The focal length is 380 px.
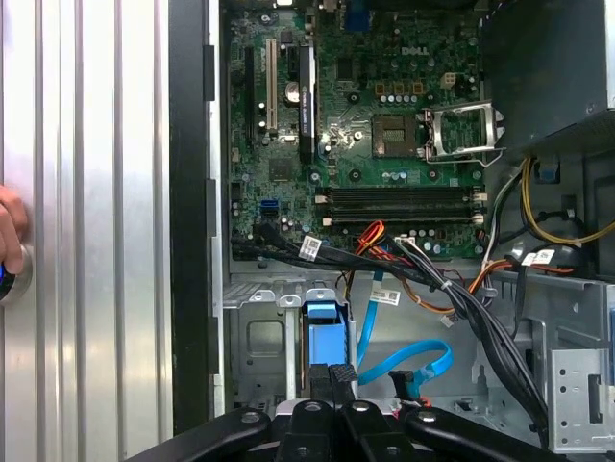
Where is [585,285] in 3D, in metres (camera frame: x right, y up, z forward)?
(0.177, -0.032, 0.238)

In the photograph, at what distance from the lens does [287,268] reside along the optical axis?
1.226 ft

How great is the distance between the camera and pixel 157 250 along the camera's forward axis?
0.38 m

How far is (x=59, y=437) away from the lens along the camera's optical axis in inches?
14.72

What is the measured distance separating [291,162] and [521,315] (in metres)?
0.23

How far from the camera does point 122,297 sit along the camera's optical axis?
1.242 ft

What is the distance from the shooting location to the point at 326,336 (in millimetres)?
223

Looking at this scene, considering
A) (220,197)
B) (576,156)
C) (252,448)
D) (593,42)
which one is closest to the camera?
(252,448)

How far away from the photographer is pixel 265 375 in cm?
37.3

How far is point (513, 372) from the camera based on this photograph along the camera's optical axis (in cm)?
25.8

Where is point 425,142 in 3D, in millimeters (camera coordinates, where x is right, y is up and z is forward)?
(116, 89, 367)

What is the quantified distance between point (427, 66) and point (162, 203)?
0.29 m

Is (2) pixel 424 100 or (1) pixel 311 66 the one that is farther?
(2) pixel 424 100

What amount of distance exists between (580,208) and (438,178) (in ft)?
0.49

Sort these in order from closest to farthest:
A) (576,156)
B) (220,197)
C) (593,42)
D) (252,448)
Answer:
(252,448) < (220,197) < (593,42) < (576,156)

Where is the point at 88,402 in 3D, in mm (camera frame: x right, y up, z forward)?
(-215, -167, 376)

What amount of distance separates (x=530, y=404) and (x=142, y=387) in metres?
0.34

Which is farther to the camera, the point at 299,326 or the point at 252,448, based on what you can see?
the point at 299,326

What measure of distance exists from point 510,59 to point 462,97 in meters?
0.05

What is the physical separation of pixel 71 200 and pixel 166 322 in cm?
15.5

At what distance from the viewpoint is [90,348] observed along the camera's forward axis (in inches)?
14.85

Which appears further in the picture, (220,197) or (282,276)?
(282,276)

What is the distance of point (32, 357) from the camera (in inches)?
14.80
